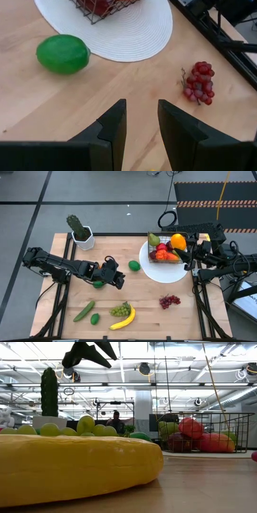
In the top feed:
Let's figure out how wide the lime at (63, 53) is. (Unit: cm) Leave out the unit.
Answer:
8.3
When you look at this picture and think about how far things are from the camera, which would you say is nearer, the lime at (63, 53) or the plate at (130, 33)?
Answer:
lime
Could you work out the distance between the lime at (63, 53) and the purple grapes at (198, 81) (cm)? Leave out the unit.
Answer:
30.2
